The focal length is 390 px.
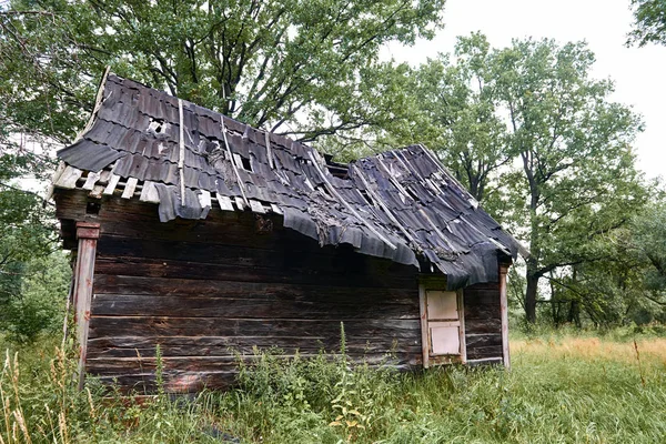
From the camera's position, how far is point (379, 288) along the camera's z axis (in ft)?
21.8

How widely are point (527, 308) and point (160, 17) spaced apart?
2127cm

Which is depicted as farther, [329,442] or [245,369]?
[245,369]

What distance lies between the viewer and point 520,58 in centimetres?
2166

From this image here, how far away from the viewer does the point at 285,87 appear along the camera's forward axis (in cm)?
1365

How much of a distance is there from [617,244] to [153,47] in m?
20.9

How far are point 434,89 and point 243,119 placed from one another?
14.2m

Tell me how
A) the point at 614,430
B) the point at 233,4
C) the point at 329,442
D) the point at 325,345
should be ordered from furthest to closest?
the point at 233,4 → the point at 325,345 → the point at 614,430 → the point at 329,442

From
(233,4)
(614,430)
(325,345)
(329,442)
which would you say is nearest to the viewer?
(329,442)

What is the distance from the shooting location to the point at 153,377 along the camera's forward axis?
481 centimetres

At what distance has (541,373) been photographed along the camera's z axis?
7.62 m

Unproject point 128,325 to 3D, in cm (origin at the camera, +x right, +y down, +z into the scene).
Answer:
(-247, 125, 476)

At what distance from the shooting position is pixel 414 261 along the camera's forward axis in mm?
5625

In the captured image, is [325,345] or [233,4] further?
[233,4]

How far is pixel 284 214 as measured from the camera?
5117 millimetres

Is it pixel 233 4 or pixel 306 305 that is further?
pixel 233 4

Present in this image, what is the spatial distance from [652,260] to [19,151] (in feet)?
67.8

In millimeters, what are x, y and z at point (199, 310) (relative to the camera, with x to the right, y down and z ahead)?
(-1764, 1164, 5199)

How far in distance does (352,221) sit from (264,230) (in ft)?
4.24

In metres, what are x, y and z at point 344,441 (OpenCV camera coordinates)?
(0.11, 2.14, 3.86)

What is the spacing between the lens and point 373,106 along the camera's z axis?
531 inches

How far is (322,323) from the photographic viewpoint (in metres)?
6.06

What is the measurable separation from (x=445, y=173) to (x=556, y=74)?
1630cm
